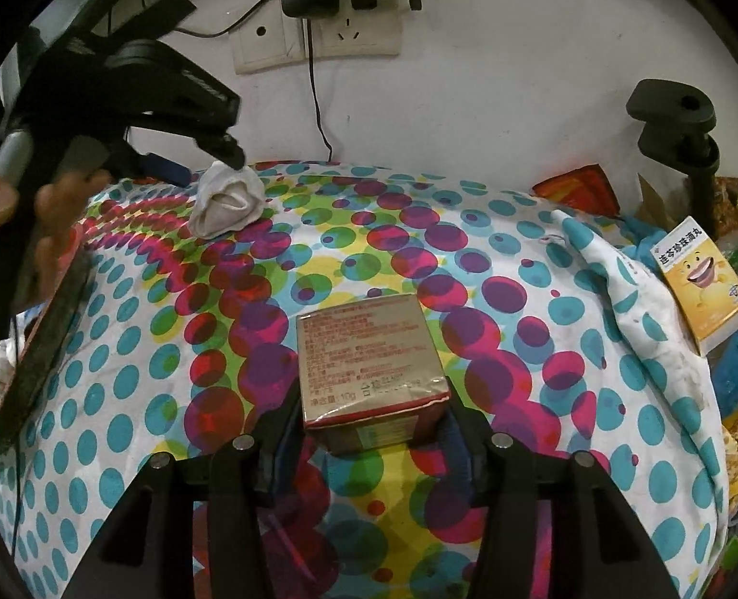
- farther one between the spot at <560, 246> and the spot at <481, 392>: The spot at <560, 246>
- farther one between the spot at <212, 420> and the spot at <549, 237>: The spot at <549, 237>
- farther one between the spot at <152, 262> and the spot at <320, 389>: The spot at <152, 262>
- viewer distance to the spot at <206, 263>: 19 centimetres
- distance the spot at <206, 263> to the spot at <481, 392>: 20 centimetres
- real distance the spot at <212, 420> to the spot at <320, 389>: 7 centimetres
